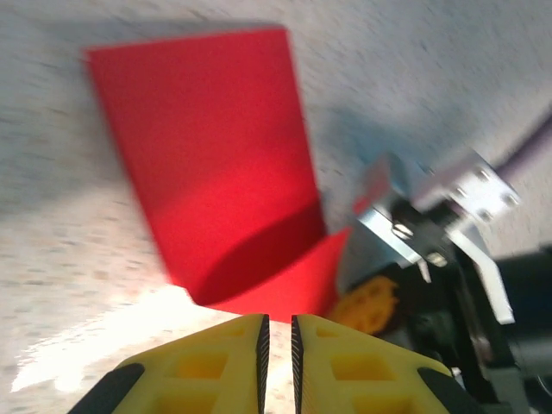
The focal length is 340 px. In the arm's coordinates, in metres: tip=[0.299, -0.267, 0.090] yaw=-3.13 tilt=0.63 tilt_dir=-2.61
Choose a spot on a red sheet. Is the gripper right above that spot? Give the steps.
Red sheet: at (202, 109)
Spot straight below the gripper: (191, 253)
Offset right in the picture ≈ 0.007 m
Offset up in the picture ≈ 0.066 m
Picture right, in the arm's axes = (cos(yaw), sin(yaw)) = (cos(-3.13), sin(-3.13)) = (-1.000, -0.012)
Picture up, in the arm's axes = (-sin(yaw), cos(yaw)) = (0.012, -1.000)
Move = offset right × picture right + offset up × picture up = 0.007 × (-1.000, -0.012) + 0.066 × (0.012, -1.000) = (-0.006, -0.066) m
Target = tip + move = (0.299, -0.267) + (-0.006, -0.066) = (0.293, -0.333) m
Length of the move = √((-0.006)² + (-0.066)²) = 0.066 m
Lined up (within 0.02 m)? 0.066 ≥ 0.02, so no
